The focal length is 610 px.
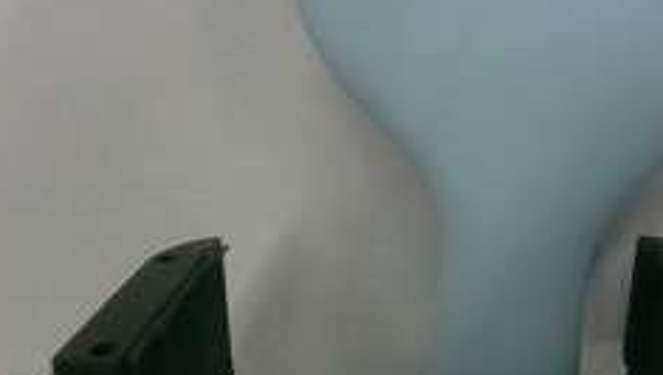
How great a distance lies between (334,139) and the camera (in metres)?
0.122

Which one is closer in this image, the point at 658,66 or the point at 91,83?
the point at 658,66

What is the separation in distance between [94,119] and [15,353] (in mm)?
53

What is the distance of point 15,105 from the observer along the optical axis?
136 millimetres

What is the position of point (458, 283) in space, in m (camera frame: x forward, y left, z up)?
(0.077, -0.016, -0.012)

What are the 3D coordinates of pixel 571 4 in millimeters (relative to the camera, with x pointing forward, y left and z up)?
(67, -27, 20)

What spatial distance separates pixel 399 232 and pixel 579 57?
0.057 metres

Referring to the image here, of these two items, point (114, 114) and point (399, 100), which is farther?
point (114, 114)

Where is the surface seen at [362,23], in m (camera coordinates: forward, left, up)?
(0.088, -0.005, 0.023)

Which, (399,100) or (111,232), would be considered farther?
(111,232)

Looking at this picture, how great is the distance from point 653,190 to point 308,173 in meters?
0.066

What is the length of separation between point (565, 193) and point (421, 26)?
2.6cm

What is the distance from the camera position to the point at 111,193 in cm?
13.1

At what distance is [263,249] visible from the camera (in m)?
0.124

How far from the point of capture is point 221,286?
9.4 centimetres

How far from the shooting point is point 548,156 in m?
0.071

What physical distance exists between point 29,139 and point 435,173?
0.316 ft

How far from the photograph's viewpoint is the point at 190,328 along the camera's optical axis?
8.1cm

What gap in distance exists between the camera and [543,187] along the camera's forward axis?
0.236ft

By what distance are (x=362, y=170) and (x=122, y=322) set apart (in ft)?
0.199

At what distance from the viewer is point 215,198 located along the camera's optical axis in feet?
0.415
